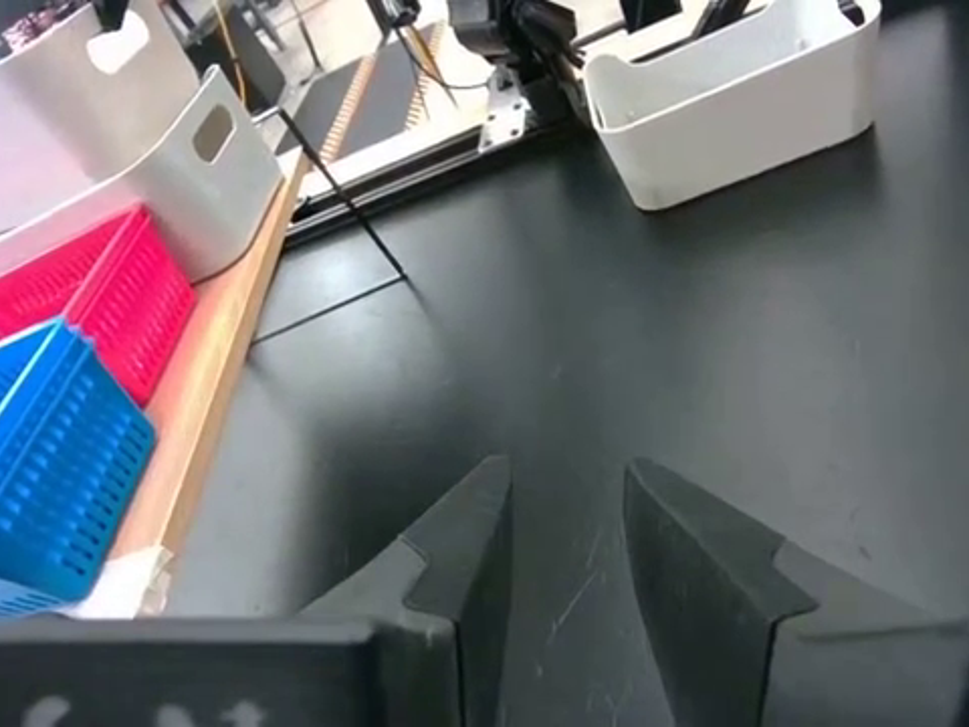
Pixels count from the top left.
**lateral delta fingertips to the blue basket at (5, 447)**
0.202 metres left

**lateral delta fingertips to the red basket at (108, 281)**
0.218 metres left

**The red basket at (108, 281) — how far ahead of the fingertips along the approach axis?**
0.231 metres

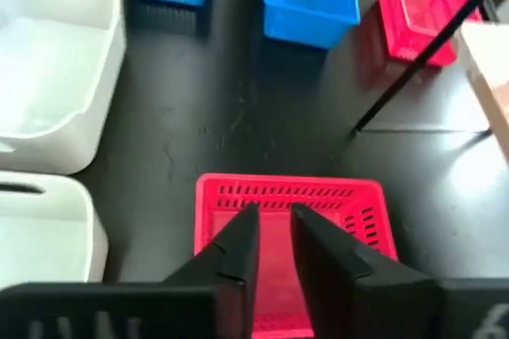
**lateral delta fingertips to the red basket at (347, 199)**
0.076 metres right

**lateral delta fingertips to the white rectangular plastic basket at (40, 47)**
0.241 metres left

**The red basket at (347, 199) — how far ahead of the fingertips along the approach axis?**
0.160 metres

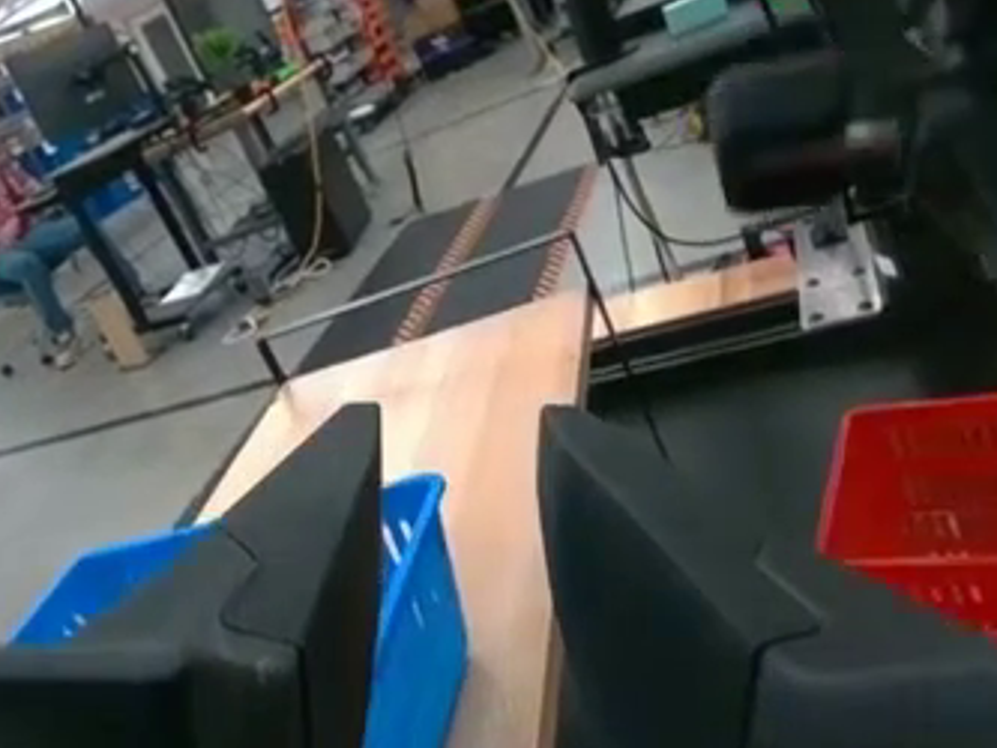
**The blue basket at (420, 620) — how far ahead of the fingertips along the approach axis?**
0.127 metres

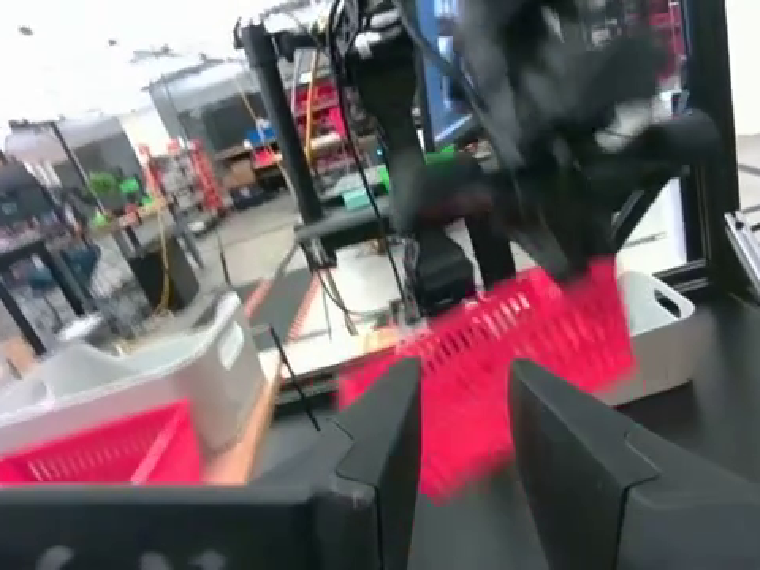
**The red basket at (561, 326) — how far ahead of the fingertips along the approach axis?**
0.160 metres

